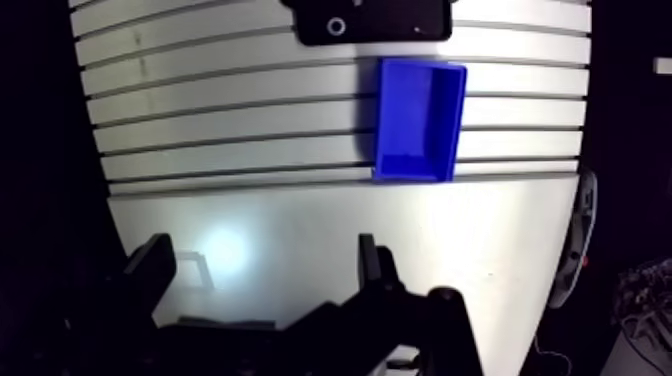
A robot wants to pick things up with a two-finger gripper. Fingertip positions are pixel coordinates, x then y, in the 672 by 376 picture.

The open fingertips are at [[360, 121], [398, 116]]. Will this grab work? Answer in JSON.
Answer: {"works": true}

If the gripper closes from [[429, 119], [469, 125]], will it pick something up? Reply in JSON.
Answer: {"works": true}

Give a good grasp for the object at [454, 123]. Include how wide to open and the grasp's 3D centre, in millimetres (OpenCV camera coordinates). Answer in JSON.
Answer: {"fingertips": [[432, 120], [467, 120]], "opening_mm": 48, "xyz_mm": [154, -102, 476]}

